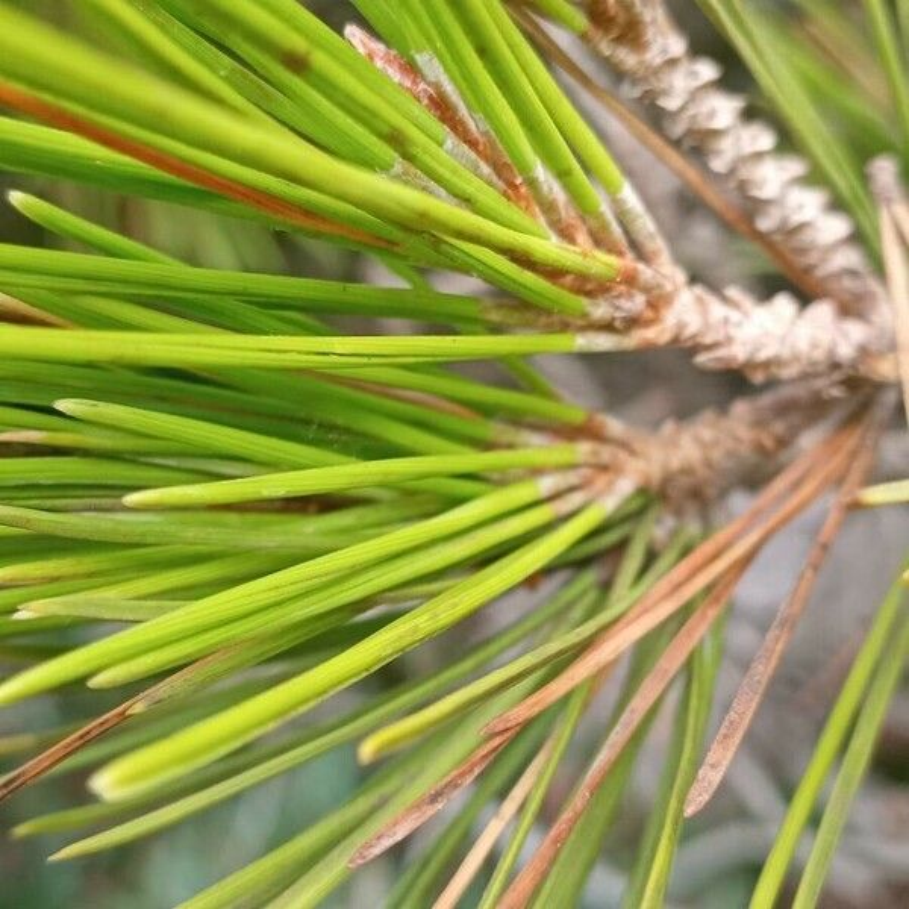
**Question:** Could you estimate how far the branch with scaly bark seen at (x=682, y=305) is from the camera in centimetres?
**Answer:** 14.2 centimetres.

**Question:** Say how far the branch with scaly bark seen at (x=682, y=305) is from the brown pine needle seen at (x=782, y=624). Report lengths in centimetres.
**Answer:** 3.0 centimetres.

